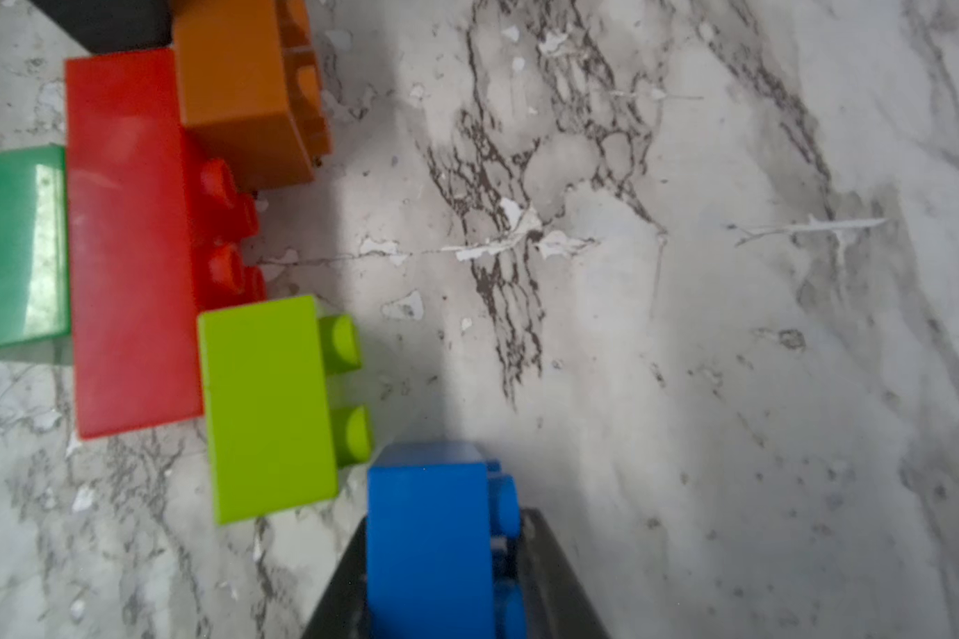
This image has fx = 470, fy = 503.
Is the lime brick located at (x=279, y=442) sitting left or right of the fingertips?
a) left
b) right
a
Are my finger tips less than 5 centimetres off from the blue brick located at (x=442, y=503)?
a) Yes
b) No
a
